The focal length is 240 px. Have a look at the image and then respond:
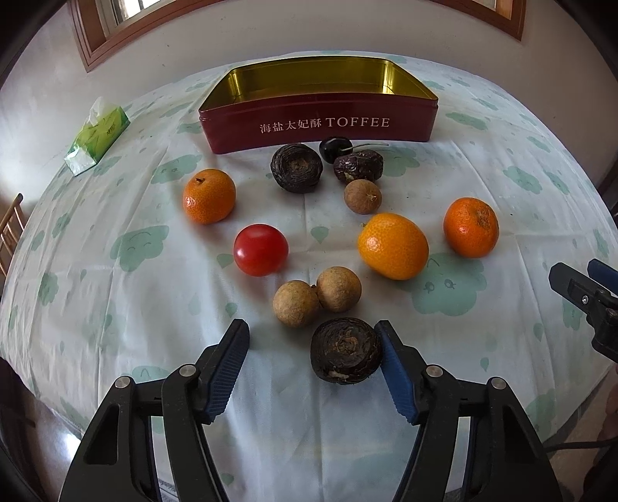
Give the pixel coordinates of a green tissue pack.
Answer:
[98,135]

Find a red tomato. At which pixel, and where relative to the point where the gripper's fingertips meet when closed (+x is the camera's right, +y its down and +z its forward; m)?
(260, 250), offset (-0.027, -0.041, -0.005)

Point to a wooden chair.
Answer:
(10, 231)

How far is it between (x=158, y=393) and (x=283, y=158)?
0.517 feet

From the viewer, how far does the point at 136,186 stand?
0.670 ft

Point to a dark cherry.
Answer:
[335,149]

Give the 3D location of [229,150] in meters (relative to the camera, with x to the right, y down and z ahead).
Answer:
(-0.080, -0.109, 0.204)

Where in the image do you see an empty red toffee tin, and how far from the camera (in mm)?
(320, 123), 189 mm

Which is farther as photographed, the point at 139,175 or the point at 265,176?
the point at 139,175

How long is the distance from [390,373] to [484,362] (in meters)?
0.07

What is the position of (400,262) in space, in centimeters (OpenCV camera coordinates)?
(4.6, 0.0, 11.7)

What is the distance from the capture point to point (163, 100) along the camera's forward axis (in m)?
0.36

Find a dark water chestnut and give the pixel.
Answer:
(346, 355)

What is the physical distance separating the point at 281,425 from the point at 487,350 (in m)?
0.13

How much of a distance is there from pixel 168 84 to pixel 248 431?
76.4 centimetres

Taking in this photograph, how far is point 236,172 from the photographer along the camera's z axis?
0.19 meters

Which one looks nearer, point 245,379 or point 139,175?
point 245,379

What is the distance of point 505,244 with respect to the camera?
143mm

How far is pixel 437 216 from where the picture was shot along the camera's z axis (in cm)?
15.8

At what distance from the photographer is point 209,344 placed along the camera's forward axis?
0.12 m

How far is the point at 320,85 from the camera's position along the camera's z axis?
0.28m

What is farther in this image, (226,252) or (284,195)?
(284,195)

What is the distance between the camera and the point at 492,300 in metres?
0.12
